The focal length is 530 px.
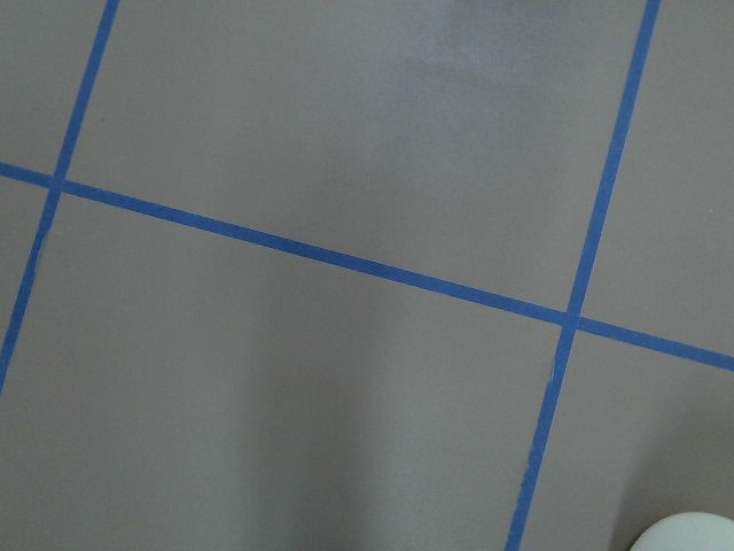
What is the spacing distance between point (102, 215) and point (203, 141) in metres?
0.096

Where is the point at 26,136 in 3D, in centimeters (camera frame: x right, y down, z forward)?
(-26.5, -10.7, 41.1)

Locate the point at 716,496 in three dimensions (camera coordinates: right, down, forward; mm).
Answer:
(249, 159, 377)

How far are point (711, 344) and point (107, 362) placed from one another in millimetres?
445

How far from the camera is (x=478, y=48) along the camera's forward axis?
0.398 meters

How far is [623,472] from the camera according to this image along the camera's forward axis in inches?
14.97

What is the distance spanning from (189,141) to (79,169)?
0.290ft

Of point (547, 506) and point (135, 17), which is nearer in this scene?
point (547, 506)

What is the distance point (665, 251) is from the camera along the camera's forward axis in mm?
386

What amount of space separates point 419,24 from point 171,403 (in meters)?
0.340

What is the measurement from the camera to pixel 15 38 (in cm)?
41.5

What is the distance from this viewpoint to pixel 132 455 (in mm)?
396

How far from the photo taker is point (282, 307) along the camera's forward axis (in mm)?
396

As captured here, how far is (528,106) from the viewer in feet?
1.295

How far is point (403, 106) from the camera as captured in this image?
39.9 centimetres

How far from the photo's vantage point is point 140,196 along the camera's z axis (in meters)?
0.405

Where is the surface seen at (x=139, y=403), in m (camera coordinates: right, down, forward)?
(-0.172, 0.097, 0.397)

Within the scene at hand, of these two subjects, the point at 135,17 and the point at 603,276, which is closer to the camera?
the point at 603,276

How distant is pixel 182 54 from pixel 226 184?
107 mm

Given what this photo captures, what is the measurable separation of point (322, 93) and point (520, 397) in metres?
0.269
